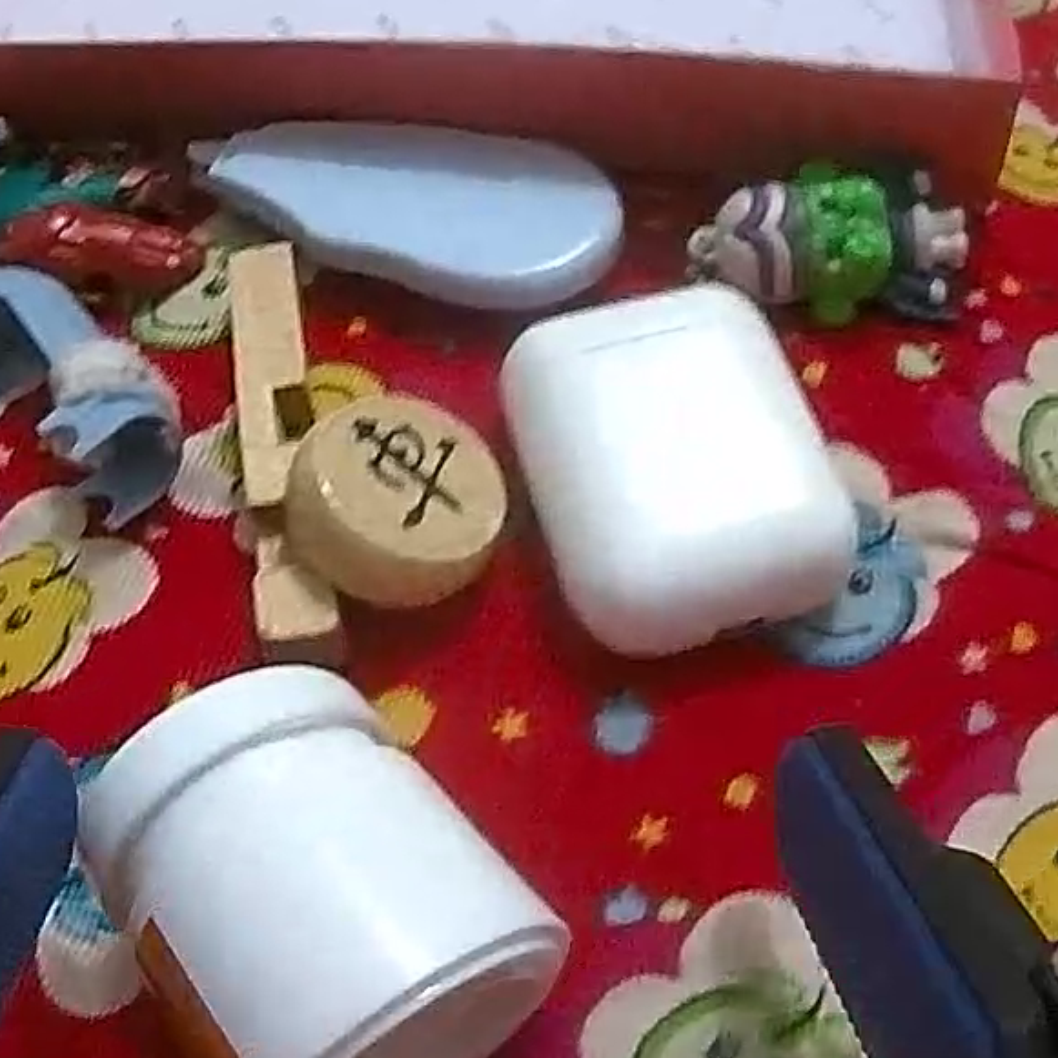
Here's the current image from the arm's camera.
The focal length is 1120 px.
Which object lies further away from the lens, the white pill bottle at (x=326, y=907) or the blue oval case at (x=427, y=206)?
blue oval case
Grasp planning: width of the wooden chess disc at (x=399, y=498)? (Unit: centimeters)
3.1
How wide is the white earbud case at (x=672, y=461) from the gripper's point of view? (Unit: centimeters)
4.3
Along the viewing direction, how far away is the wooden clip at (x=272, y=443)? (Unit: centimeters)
17.0
